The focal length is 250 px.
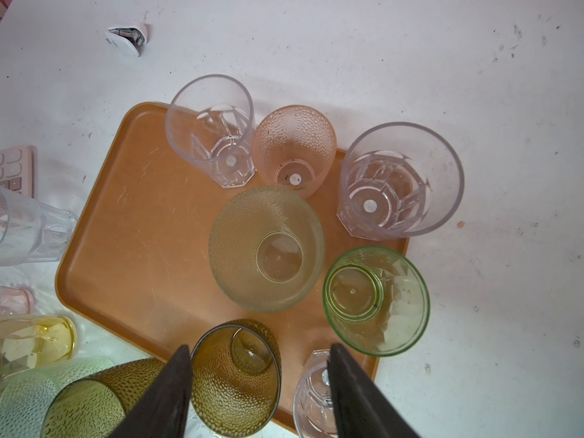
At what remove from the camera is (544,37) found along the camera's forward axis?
31.6cm

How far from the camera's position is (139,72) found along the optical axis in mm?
337

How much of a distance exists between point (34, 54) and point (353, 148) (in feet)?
1.818

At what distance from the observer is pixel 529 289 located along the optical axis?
0.870 feet

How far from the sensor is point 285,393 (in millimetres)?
251

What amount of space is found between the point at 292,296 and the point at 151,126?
30.2 cm

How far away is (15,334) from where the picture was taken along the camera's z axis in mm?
203

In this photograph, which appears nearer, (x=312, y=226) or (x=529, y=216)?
(x=312, y=226)

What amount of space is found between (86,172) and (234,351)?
12.09 inches

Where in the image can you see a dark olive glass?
(236, 379)

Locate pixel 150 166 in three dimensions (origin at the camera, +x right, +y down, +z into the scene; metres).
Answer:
(-0.190, -0.065, 0.303)

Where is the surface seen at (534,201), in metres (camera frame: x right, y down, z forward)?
(0.234, -0.017, 0.281)

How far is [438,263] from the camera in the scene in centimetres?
27.2

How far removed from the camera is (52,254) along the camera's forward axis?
0.885 feet

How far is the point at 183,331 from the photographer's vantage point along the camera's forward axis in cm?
26.3

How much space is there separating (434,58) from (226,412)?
1.351 feet

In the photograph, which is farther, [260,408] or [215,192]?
[215,192]

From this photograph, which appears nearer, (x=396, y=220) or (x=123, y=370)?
(x=123, y=370)
